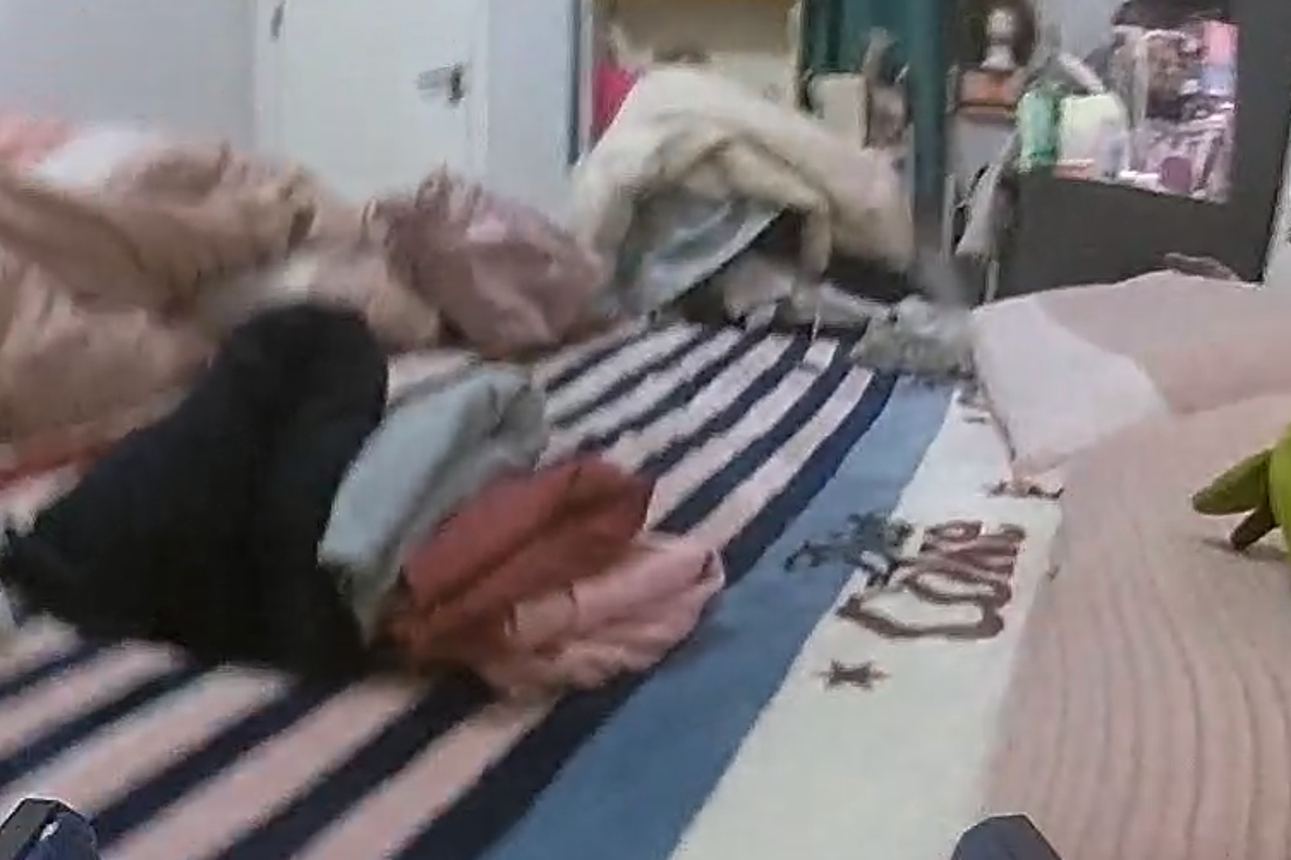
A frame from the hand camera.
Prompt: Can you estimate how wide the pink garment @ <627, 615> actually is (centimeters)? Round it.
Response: Around 6 cm.

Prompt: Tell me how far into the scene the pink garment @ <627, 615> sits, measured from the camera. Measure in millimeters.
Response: Around 549 mm.

